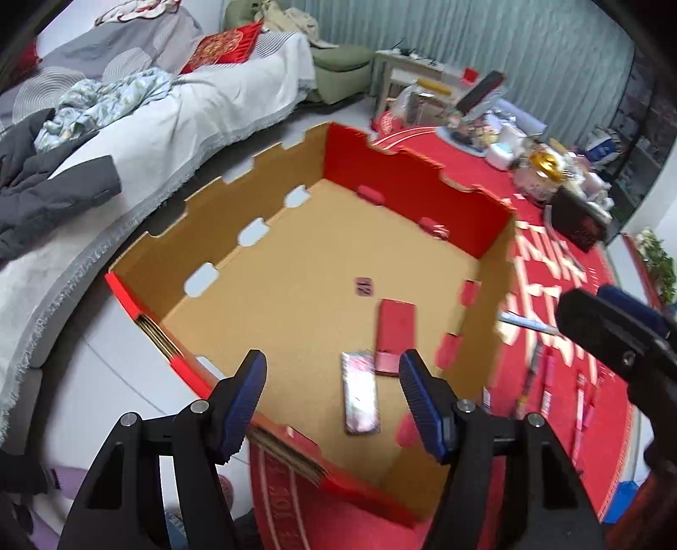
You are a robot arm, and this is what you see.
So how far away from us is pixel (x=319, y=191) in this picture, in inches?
12.8
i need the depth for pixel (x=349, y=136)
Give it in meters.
0.269
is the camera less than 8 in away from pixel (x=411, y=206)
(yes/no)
No.
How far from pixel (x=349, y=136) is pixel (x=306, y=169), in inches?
2.7
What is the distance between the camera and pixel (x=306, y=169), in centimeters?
29.4
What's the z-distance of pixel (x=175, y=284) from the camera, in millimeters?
205
